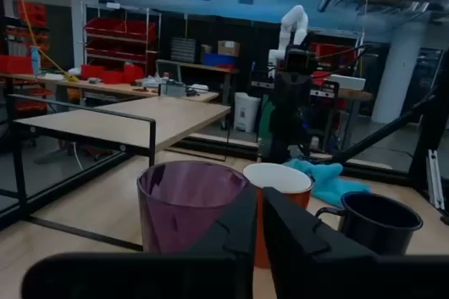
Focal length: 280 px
In the pointing direction, the distance still to close between the jaws and the cup @ <387, 217> is 24.8 centimetres.
To face the cup @ <387, 217> head-on, the hand should translate 20.7 centimetres to the right and 16.6 centimetres down.
Counting only the direction the gripper points, the orange mug @ <276, 176> is ahead of the jaw tips by 23.4 centimetres.
From the hand's current position, the orange mug @ <276, 176> is to the right.
